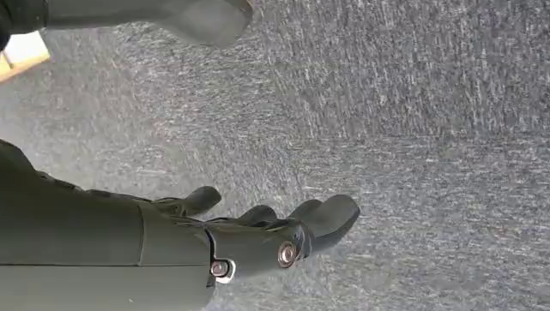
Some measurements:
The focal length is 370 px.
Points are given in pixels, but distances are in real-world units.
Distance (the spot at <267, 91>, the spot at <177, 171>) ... 0.48 m
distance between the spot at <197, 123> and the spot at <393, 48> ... 0.55 m
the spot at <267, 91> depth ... 0.79 m
